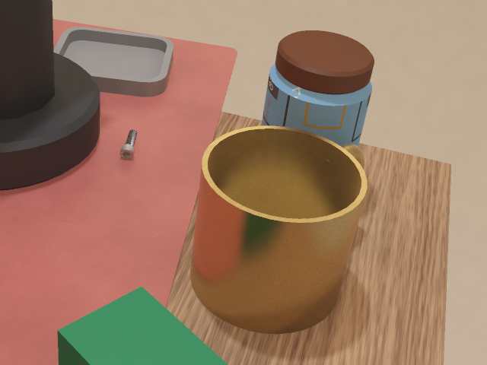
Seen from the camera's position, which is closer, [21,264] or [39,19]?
[21,264]

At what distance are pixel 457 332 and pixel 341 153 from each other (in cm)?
138.7

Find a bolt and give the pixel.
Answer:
[128, 146]

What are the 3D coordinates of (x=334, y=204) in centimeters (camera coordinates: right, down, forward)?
(5.2, 1.2, 44.1)

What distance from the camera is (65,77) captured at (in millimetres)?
534

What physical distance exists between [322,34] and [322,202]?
0.11 metres

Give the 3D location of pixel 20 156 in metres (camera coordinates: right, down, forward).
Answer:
(-0.135, -0.016, 0.468)

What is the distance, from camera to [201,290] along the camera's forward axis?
0.42m

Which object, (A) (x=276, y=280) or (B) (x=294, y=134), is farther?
(B) (x=294, y=134)

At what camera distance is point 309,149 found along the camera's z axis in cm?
43.9

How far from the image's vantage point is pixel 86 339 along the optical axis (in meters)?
0.32

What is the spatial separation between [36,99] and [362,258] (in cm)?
22.8

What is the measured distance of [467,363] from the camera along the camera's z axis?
5.353 ft

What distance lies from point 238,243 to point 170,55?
284mm

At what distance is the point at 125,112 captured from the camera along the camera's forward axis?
0.57 metres

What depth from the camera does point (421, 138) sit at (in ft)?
7.76

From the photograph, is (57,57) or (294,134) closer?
(294,134)

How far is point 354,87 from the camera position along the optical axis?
456mm
